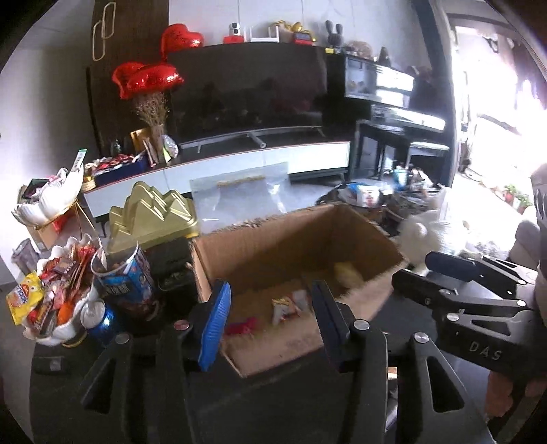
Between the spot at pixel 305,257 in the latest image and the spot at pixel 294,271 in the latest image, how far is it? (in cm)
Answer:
3.4 centimetres
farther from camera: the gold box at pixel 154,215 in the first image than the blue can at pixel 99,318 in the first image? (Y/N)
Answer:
Y
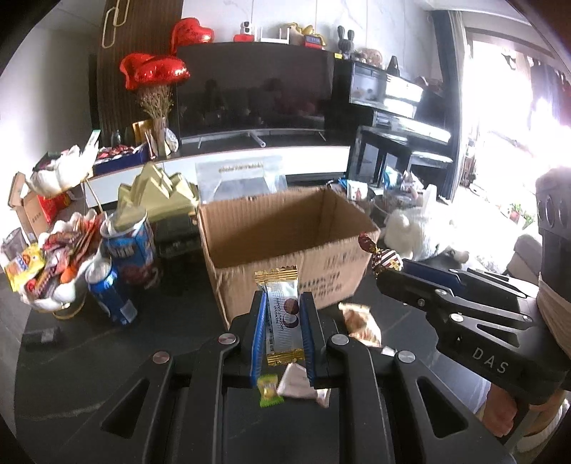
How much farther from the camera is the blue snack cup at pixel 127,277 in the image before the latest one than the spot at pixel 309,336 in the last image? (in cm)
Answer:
16.3 centimetres
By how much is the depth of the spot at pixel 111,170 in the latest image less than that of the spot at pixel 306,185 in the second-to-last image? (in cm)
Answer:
64.4 centimetres
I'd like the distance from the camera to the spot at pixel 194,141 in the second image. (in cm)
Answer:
137.2 centimetres
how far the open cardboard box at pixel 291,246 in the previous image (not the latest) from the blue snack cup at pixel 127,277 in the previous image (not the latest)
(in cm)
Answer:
25.6 centimetres
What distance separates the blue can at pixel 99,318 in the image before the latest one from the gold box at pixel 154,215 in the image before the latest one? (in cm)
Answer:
21.3 centimetres
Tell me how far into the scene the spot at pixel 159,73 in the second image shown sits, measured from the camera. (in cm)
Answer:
80.1 centimetres
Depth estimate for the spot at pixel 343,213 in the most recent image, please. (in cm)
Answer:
36.1 centimetres
